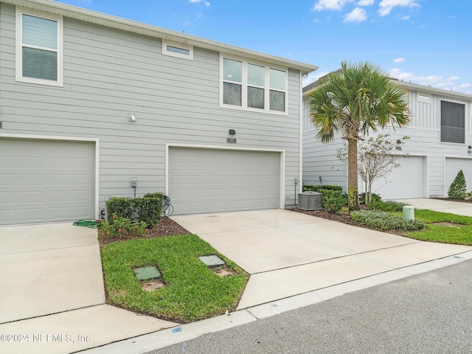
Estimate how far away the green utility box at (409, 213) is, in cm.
696.9
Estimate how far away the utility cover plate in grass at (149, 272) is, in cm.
377.7
